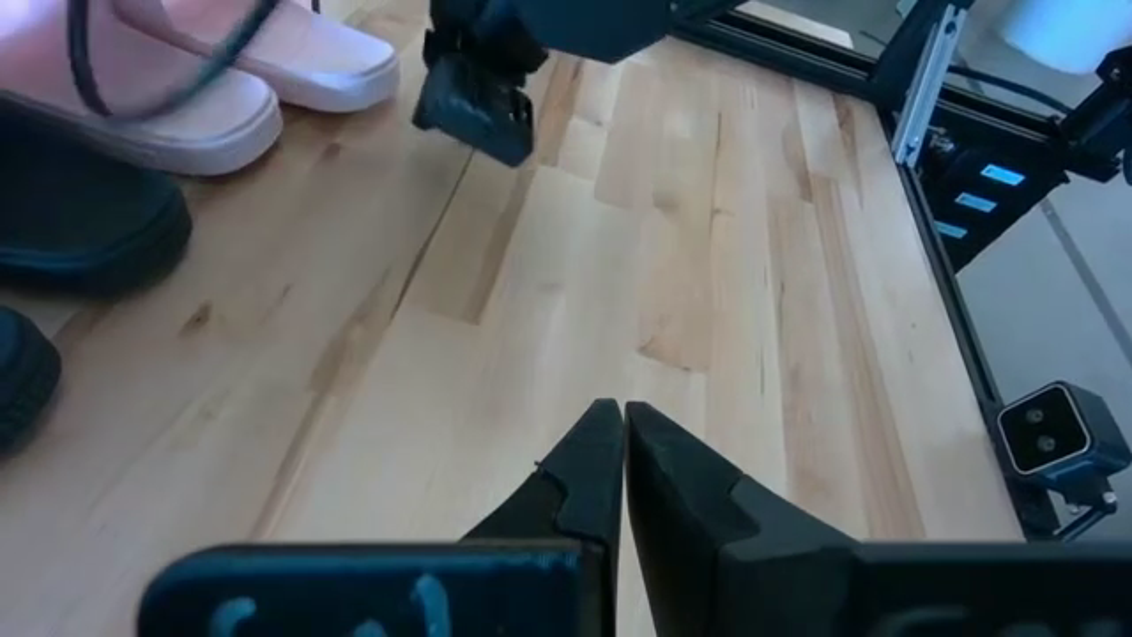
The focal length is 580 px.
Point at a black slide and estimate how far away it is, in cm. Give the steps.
Pixel: (29, 356)
Edge pixels: (30, 321), (30, 437)
Apparent size = 437 - 321 = 116 px
Physical size ≈ 4.8 cm
Distance from the camera = focal length × physical size / apparent size = 580 × 4.8 / 116 = 24.0 cm
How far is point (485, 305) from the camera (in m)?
0.331
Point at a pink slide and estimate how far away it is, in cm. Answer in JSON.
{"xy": [324, 62], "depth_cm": 37.9}
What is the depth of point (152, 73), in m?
0.342
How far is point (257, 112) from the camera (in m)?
0.341
